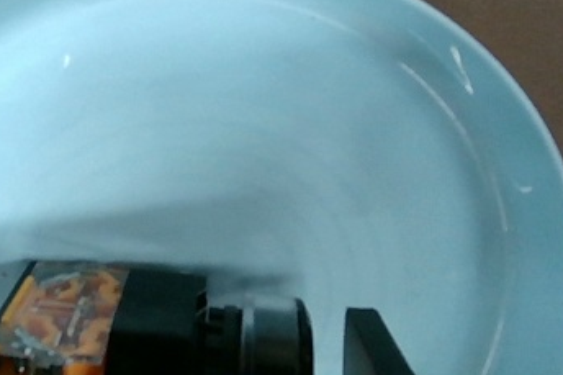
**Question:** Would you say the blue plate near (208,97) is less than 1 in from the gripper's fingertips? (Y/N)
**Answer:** N

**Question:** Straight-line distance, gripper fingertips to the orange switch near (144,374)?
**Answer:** 39 mm

